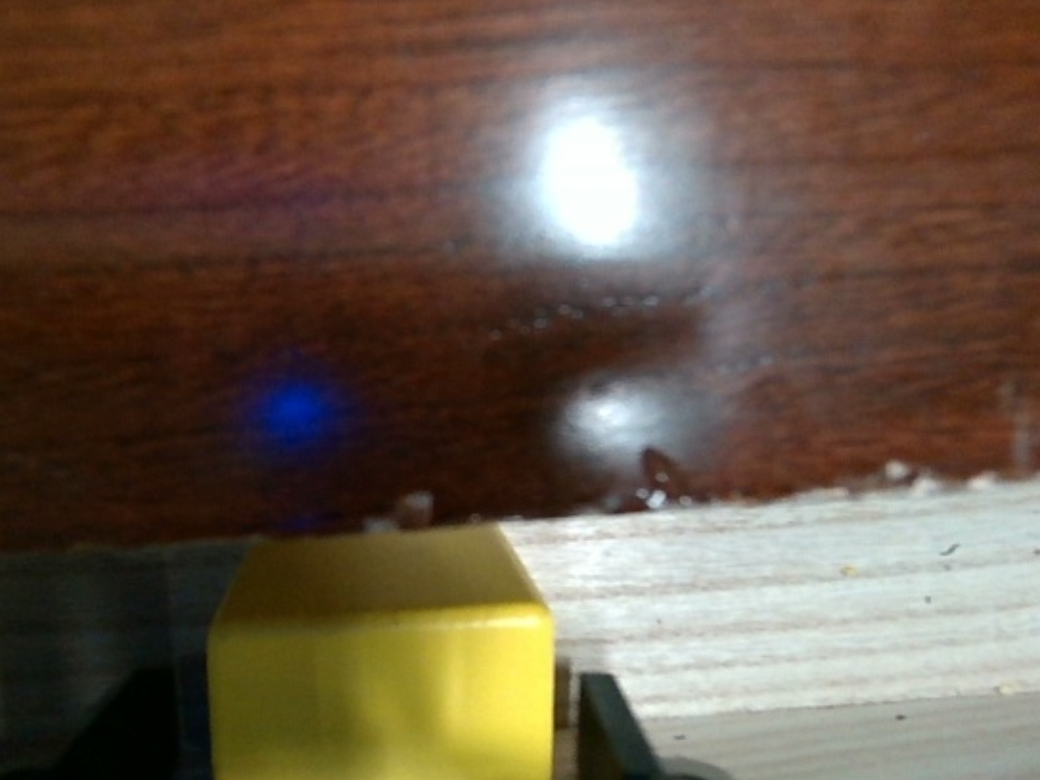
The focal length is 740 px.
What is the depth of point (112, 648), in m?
0.153
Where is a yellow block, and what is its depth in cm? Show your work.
Position in the image: (382, 664)
Opposite edges: (211, 706), (550, 706)
Apparent size = 550 − 211 = 339 px
Physical size ≈ 4.6 cm
Distance from the camera = focal length × physical size / apparent size = 740 × 4.6 / 339 = 10.0 cm
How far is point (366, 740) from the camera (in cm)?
10.0
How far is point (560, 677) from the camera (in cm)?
15.7
